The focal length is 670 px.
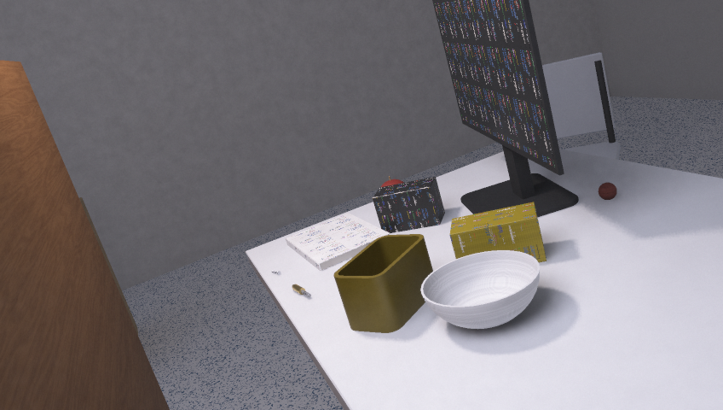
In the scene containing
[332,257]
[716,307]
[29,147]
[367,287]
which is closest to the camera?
[716,307]

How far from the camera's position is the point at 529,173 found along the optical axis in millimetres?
1223

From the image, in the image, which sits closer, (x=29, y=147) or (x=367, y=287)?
(x=367, y=287)

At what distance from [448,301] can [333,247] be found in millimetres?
392

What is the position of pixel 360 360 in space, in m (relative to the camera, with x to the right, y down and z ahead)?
(-0.002, 0.202, 0.873)

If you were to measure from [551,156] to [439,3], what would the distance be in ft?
1.696

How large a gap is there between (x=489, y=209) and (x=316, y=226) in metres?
0.381

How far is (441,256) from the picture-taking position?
1118mm

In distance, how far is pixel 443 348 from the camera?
2.763 ft

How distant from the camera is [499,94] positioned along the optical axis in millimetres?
1143

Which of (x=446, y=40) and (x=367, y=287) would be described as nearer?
(x=367, y=287)

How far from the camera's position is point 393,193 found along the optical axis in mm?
1266

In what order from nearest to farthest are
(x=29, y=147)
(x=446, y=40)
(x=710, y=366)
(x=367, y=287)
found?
1. (x=710, y=366)
2. (x=367, y=287)
3. (x=29, y=147)
4. (x=446, y=40)

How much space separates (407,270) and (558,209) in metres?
0.359

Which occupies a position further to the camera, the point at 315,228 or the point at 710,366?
the point at 315,228

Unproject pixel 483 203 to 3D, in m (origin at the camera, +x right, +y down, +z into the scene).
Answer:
(0.233, -0.002, 1.274)

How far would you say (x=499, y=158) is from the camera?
1568 mm

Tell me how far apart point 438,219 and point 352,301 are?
14.83 inches

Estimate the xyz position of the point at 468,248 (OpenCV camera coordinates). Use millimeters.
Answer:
(161, 65, 1004)

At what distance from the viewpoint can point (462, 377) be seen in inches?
30.27

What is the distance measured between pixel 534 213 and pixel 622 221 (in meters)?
0.167

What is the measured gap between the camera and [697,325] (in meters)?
0.737

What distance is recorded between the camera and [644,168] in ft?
4.054
